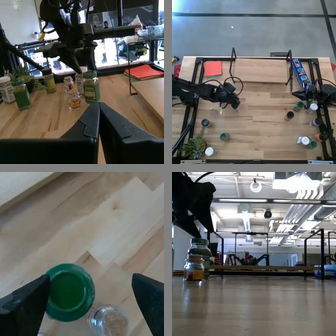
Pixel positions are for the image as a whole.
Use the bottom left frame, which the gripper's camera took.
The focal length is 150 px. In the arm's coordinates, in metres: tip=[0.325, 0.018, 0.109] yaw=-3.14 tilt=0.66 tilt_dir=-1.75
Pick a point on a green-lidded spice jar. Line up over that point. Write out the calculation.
Green-lidded spice jar: pixel (67, 291)
Where the gripper would land: (87, 282)
Error right in the picture ≈ -0.015 m
Error up in the picture ≈ -0.007 m
Picture right, in the arm's axes = (cos(yaw), sin(yaw)) = (cos(-3.14), sin(-3.14)) = (-1.000, -0.002)
Picture up, in the arm's axes = (-sin(yaw), cos(yaw)) = (0.002, -1.000)
Move = error right × picture right + error up × picture up = -0.015 × (-1.000, -0.002) + (-0.007) × (0.002, -1.000) = (0.015, 0.007) m
New position = tip + move = (0.325, 0.018) + (0.015, 0.007) = (0.340, 0.025) m
Length of the move = √(0.015² + 0.007²) = 0.017 m
Lined up before the move (within 0.02 m)? 0.017 < 0.02, so yes
